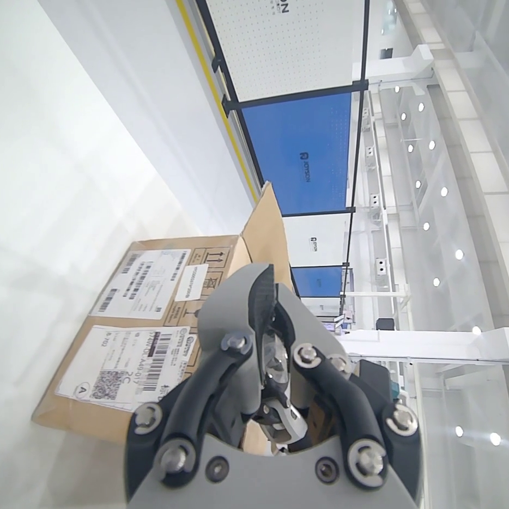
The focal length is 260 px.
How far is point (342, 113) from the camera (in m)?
2.177
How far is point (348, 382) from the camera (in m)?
0.081
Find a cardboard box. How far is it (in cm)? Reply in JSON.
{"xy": [136, 345], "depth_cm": 25.8}
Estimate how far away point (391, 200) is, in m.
7.036
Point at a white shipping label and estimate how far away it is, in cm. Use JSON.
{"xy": [121, 369], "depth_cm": 24.5}
